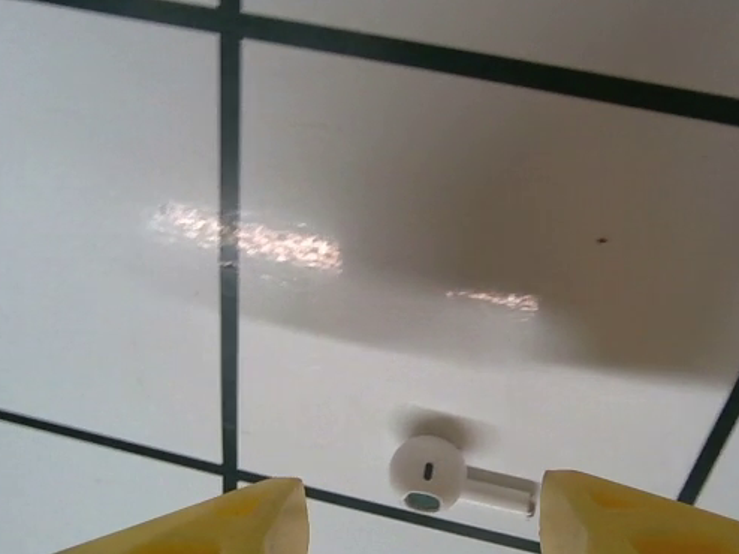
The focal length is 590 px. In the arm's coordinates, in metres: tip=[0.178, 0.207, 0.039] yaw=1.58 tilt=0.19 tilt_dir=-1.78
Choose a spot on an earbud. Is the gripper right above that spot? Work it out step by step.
Earbud: pixel (430, 476)
Where the gripper would land: (447, 396)
Error right in the image ≈ -0.002 m
Error up in the image ≈ -0.015 m
Image right, in the arm's axes = (cos(yaw), sin(yaw)) = (cos(1.58), sin(1.58)) = (-0.009, 1.000)
Image up, in the arm's axes = (-sin(yaw), cos(yaw)) = (-1.000, -0.009)
Move = error right × image right + error up × image up = -0.002 × (-0.009, 1.000) + (-0.015) × (-1.000, -0.009) = (0.015, -0.002) m
New position = tip + move = (0.178, 0.207) + (0.015, -0.002) = (0.193, 0.205) m
Distance to move = √(0.015² + (-0.002)²) = 0.015 m
Lined up (within 0.02 m)? 0.015 < 0.02, so yes
